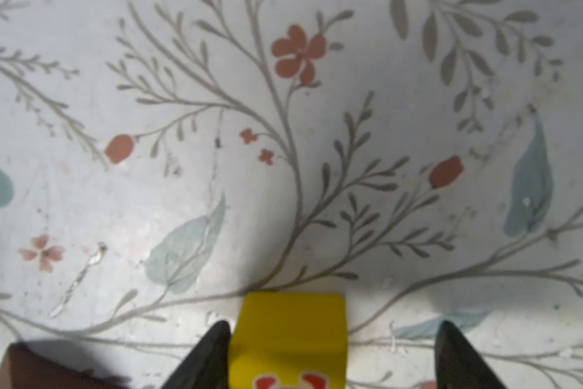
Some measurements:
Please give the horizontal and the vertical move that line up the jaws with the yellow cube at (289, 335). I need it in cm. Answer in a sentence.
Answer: 1 centimetre to the left and 1 centimetre up should do it.
